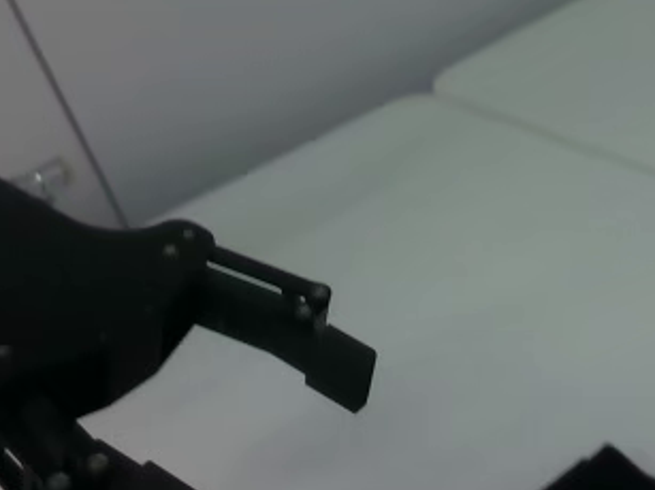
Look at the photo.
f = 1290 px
<question>How far is the spot at pixel (641, 478) from me, looking through this camera?</question>
<answer>I'd say 0.451 m.</answer>
<question>Please compute the straight-line distance between the spot at pixel (385, 488) and the spot at pixel (444, 373).</question>
<answer>That's roughly 0.071 m.</answer>
<question>Please report the distance between the lens and the spot at pixel (444, 373).</question>
<answer>The depth is 0.560 m.</answer>
<question>Hey, which is nearer the camera, the spot at pixel (459, 60) or the spot at pixel (385, 488)?</question>
<answer>It looks like the spot at pixel (385, 488) is nearer.</answer>
<question>farther from camera: the spot at pixel (240, 463) or the spot at pixel (197, 60)?</question>
<answer>Looks like the spot at pixel (197, 60).</answer>
<question>I'd like the distance from the camera to the spot at pixel (598, 246).</question>
<answer>It's about 0.605 m away.</answer>
